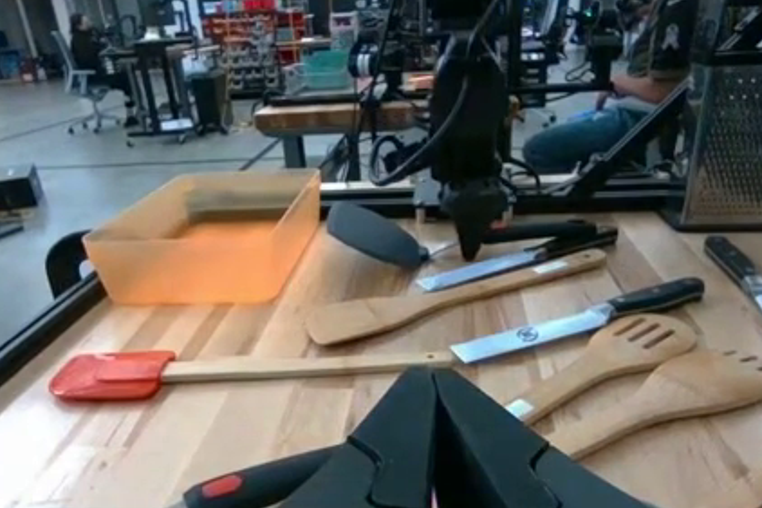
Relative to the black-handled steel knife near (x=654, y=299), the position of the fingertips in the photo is lower.
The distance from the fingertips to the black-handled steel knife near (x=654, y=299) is 43 cm.
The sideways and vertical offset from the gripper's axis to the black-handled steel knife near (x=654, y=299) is 21 cm right and 11 cm down.
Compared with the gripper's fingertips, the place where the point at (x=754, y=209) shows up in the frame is higher.
